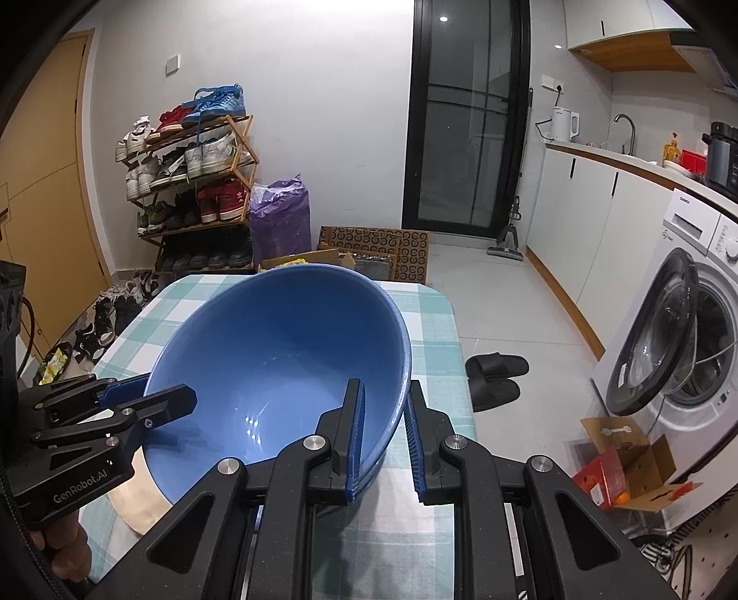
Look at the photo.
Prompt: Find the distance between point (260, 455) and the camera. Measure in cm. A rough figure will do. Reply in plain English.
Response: From the viewpoint of this photo, point (260, 455) is 16 cm away.

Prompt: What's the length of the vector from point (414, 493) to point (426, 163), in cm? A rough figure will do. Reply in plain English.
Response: The estimated distance from point (426, 163) to point (414, 493) is 184 cm.

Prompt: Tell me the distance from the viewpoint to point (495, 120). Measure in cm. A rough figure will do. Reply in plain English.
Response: From the viewpoint of this photo, point (495, 120) is 138 cm away.

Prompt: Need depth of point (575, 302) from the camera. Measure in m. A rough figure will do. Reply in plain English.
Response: The range from the camera to point (575, 302) is 1.24 m.

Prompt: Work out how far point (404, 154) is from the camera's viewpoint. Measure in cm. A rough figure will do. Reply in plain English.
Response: From the lens, point (404, 154) is about 103 cm away.

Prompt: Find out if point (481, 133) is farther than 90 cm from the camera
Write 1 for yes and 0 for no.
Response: 1

